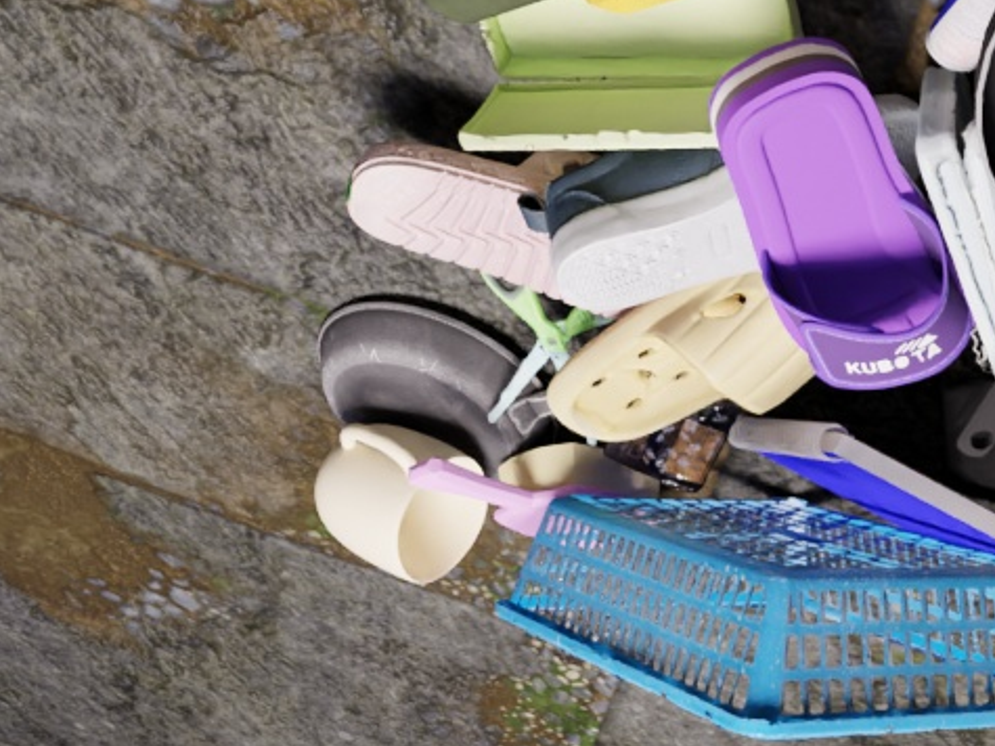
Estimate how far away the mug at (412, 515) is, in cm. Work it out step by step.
Edge pixels: (322, 462), (477, 538)
Real span across the line of sight: about 12.2 cm
Span in pixels = sqrt((477 - 322)^2 + (538 - 462)^2) = 173 px
Focal length: about 1920 px
Distance from the camera = focal length * real span / span in pixels = 1920 * 12.2 / 173 = 135.4 cm
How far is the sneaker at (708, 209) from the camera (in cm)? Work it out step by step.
Edge pixels: (550, 290), (913, 150)
Real span across the line of sight: about 22.1 cm
Span in pixels = sqrt((913 - 550)^2 + (290 - 150)^2) = 389 px
Distance from the camera = focal length * real span / span in pixels = 1920 * 22.1 / 389 = 109.1 cm
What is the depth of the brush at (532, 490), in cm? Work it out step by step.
Edge pixels: (415, 488), (626, 467)
Real span across the line of sight: about 14.8 cm
Span in pixels = sqrt((626 - 415)^2 + (488 - 467)^2) = 212 px
Distance from the camera = focal length * real span / span in pixels = 1920 * 14.8 / 212 = 134.0 cm
